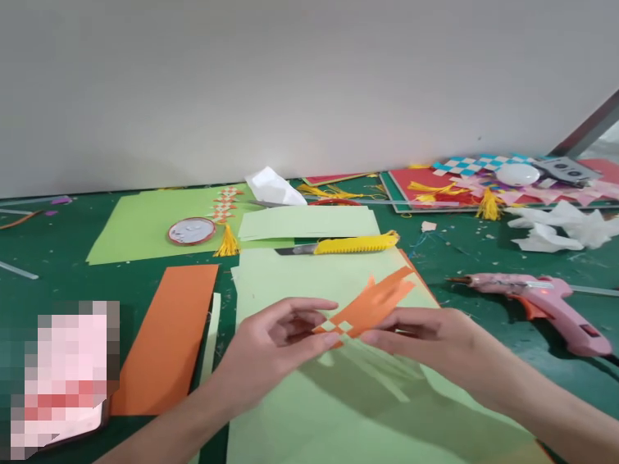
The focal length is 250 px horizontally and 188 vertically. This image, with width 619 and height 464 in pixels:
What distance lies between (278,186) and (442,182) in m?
0.289

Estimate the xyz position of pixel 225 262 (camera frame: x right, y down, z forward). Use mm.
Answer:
(-118, 58, 343)

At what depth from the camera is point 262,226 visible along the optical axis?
1.310ft

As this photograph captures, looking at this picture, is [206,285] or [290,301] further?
[206,285]

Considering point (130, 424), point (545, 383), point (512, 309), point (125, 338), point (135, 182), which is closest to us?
point (545, 383)

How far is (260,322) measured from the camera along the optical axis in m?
0.197

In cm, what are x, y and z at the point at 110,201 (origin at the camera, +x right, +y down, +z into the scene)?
(-37.9, -7.6, 45.9)

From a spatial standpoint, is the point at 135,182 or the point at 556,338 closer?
the point at 556,338

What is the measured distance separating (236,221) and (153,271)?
0.521 feet

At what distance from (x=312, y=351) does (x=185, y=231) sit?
0.312 m

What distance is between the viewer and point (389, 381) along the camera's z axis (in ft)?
0.649

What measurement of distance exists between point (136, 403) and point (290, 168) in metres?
0.533

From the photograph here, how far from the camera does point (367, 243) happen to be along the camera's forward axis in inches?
14.18

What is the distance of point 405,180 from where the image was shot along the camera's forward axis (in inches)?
19.57

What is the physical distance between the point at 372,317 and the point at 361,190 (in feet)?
1.156

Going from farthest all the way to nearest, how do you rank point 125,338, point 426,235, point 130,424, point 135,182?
point 135,182 → point 426,235 → point 125,338 → point 130,424

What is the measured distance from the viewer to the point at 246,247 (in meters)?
0.368

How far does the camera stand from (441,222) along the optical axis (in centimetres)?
41.9

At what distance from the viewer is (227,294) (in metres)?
0.301

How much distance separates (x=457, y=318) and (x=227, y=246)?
296 mm

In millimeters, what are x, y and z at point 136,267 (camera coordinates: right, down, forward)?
(-245, 66, 332)

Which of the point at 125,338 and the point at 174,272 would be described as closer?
the point at 125,338

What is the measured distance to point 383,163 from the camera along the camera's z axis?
56.5 centimetres
